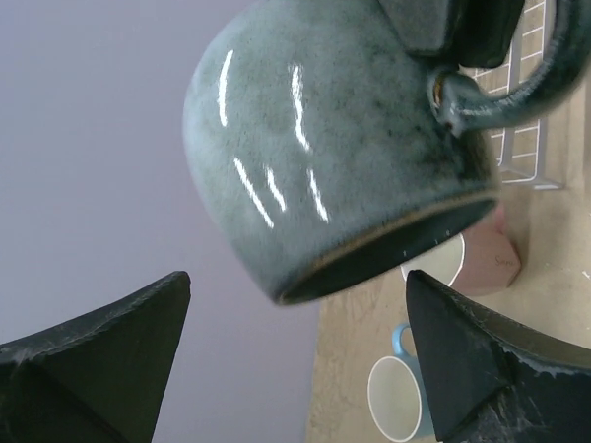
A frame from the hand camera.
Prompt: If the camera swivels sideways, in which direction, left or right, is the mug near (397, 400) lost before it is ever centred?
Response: left

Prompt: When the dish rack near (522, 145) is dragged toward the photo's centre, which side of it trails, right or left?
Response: right

